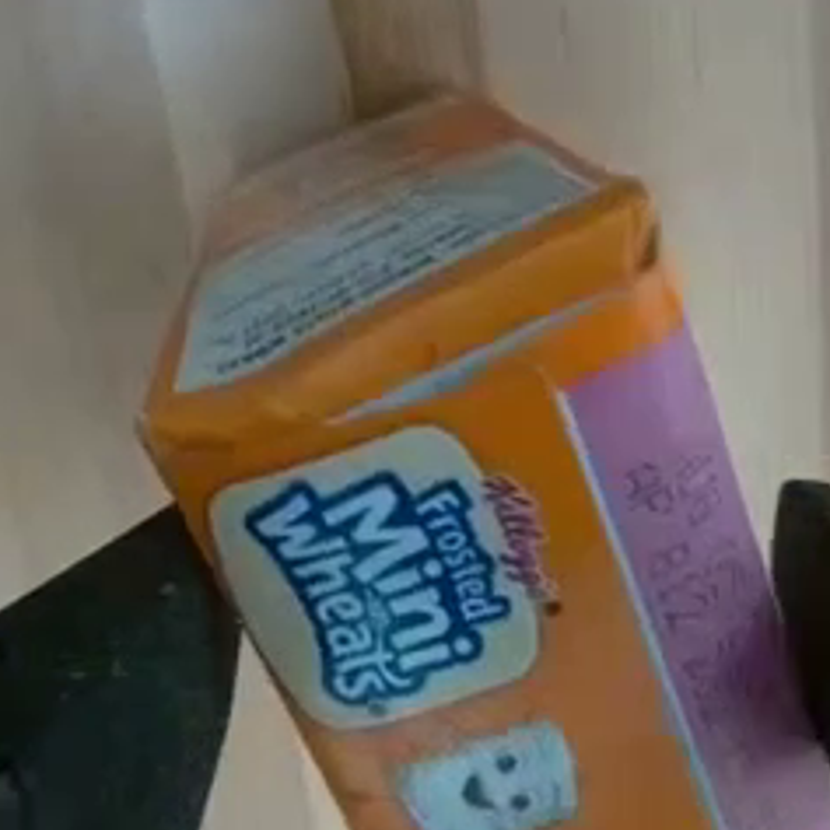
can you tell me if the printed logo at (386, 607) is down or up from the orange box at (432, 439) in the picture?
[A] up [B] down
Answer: B
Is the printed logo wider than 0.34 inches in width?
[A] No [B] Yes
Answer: B
